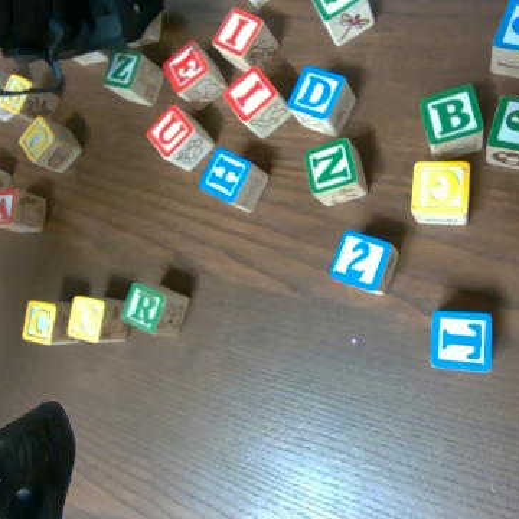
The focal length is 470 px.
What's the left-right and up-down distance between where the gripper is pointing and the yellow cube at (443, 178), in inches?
3.2 in right; 0.1 in up.
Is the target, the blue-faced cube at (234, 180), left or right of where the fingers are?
Left.
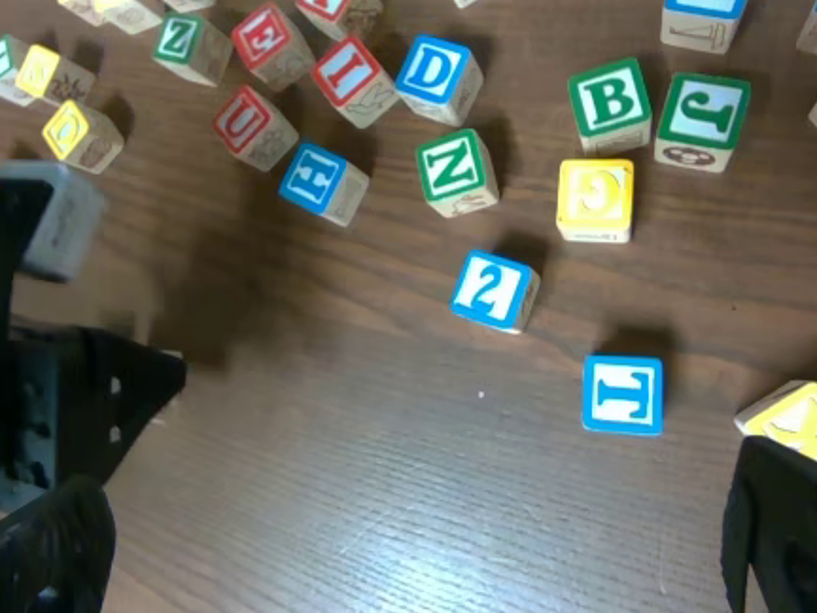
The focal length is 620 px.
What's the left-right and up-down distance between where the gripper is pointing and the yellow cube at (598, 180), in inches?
3.3 in right; 0.1 in up.
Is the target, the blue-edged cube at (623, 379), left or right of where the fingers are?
Right.
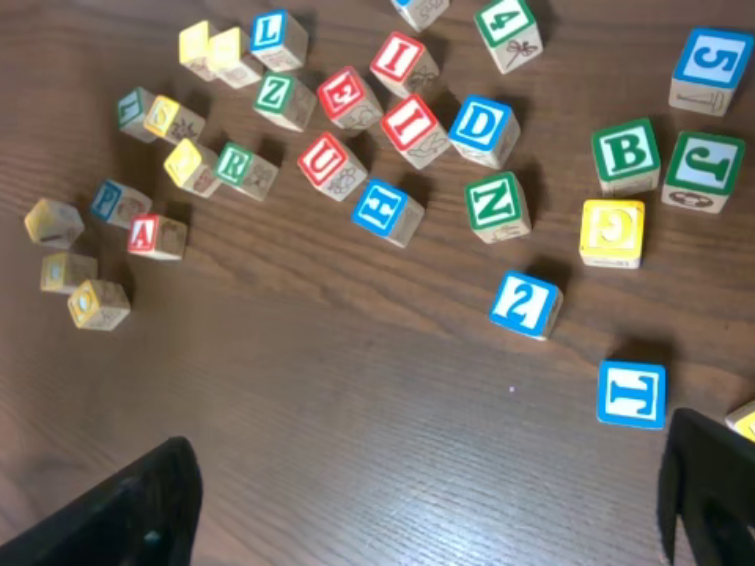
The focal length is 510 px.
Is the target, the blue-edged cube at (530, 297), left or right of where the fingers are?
Right.
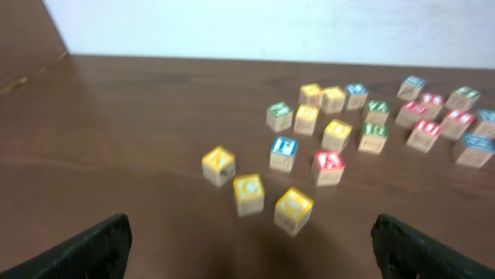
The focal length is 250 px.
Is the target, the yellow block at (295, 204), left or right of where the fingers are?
Right.
